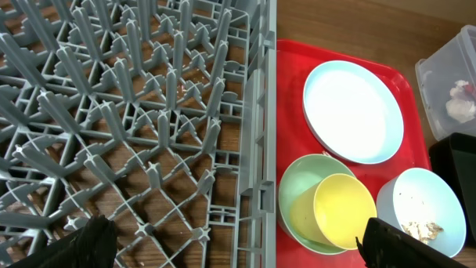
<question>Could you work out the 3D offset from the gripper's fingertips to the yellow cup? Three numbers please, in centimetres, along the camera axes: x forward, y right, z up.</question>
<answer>(22.3, 11.7, -5.2)</answer>
